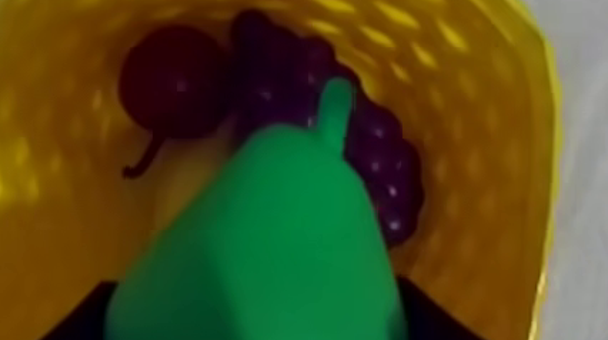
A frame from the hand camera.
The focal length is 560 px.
Which lies at a shorter distance from the camera: the spot at pixel column 299, row 90 or the yellow basket located at column 46, row 36?
=> the yellow basket located at column 46, row 36
I need the actual distance from the yellow basket located at column 46, row 36 to the spot at pixel column 434, row 243, not the on-screen one. (Unit: cm) Roughly is fine.
=> roughly 18 cm
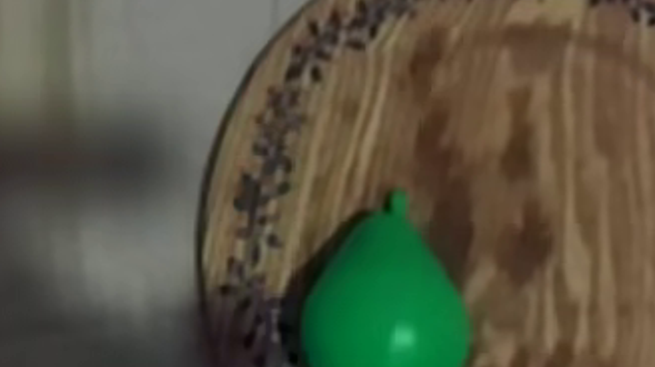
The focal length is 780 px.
I need the actual distance from the round wooden board located at column 596, row 148 to the pear located at column 388, row 322, not the on-screen one. (Unit: cm) Roughly is fine.
=> roughly 16 cm
